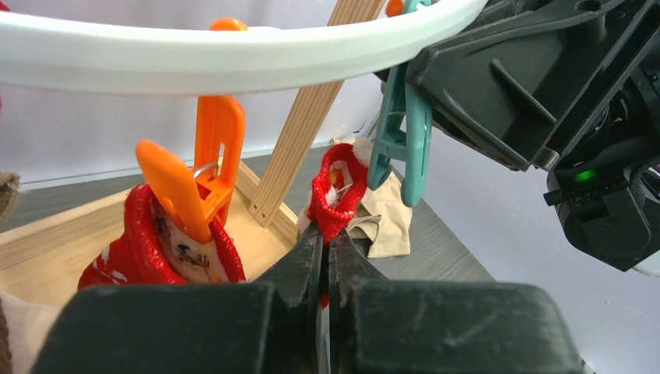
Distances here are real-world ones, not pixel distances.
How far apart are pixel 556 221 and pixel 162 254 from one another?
79.3cm

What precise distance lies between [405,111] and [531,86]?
65mm

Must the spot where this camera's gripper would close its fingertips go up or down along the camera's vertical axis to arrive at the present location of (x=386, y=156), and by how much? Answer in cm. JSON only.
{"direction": "up", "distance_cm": 3.1}

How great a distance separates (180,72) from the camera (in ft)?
0.24

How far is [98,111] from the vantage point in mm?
472

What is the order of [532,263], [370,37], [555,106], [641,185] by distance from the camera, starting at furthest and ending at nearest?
[532,263] → [641,185] → [555,106] → [370,37]

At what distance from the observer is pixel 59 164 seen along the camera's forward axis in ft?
1.62

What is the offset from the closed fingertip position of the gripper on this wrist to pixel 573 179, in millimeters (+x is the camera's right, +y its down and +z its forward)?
(173, -24, 83)

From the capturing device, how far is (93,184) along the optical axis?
521 mm

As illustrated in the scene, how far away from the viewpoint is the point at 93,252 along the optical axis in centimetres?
43.9

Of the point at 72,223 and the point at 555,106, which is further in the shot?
the point at 72,223

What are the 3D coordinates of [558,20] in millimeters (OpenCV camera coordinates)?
(84, -62, 122)

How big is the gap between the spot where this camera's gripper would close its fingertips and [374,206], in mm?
549

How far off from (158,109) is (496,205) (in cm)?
72.5

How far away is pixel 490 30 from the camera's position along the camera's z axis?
4.50 inches

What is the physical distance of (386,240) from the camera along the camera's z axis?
68.0cm

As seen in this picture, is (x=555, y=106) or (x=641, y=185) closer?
(x=555, y=106)

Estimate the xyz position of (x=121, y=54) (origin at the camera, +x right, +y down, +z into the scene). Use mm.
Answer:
(-43, -28, 69)

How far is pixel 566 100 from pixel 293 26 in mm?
507

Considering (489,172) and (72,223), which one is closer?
(72,223)

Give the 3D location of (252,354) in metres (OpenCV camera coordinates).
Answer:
(-0.007, 0.016, 0.032)

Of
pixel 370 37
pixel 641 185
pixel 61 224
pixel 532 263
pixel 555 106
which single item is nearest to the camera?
pixel 370 37

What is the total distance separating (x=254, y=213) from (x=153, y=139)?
0.684 ft

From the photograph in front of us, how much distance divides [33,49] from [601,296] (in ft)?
2.91

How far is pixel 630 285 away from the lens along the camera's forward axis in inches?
24.90

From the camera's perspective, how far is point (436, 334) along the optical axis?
31 mm

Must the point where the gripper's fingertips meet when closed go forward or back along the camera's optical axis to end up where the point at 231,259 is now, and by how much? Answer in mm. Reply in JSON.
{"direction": "back", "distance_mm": 37}
